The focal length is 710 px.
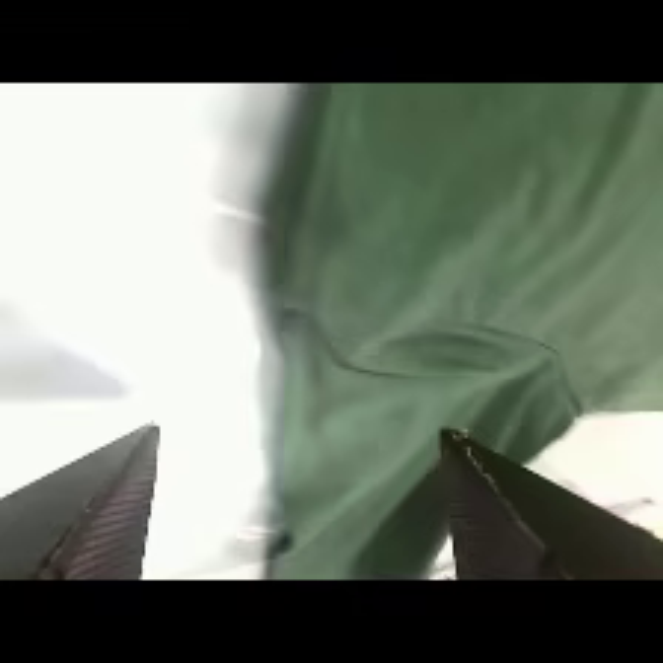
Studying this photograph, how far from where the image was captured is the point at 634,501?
2.279 feet

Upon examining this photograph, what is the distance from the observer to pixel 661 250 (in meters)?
0.34
